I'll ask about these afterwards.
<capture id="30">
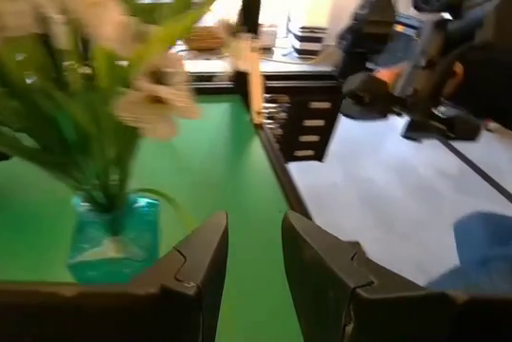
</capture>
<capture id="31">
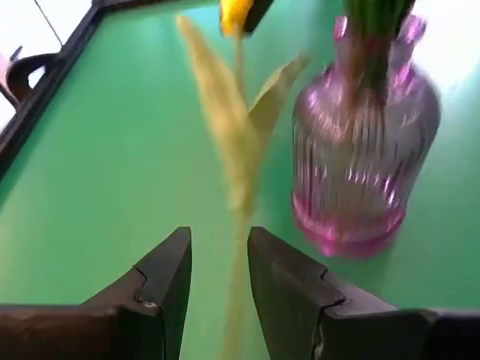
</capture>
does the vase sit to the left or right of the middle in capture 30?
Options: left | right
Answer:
left
